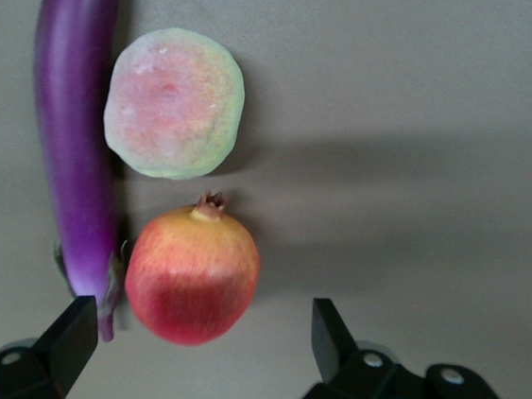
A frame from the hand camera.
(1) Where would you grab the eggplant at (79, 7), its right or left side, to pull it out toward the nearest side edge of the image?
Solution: left
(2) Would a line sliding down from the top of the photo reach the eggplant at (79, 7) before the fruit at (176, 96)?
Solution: yes
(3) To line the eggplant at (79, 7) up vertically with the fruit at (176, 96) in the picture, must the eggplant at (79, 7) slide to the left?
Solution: no
